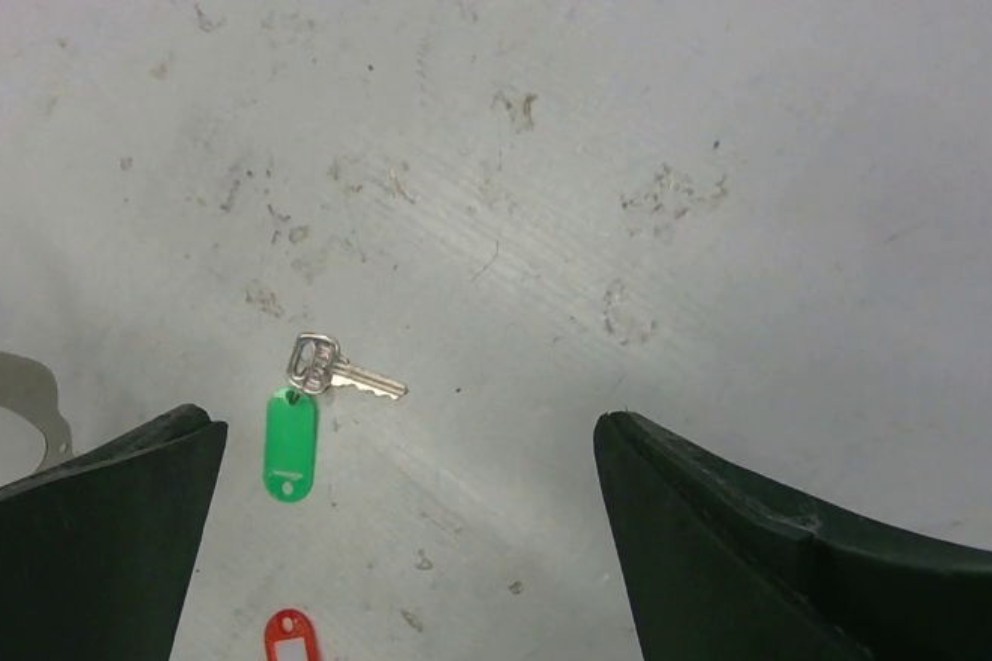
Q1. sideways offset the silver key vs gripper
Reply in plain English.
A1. Best guess: 3.9 centimeters left.

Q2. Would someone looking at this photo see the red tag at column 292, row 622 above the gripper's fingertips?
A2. No.

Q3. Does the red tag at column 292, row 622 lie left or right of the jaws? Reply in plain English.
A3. Going by the photo, left.

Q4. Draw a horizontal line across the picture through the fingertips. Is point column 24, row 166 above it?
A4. Yes.

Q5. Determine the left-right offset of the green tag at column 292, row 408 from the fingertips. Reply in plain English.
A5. It comes to 5.0 centimeters left.

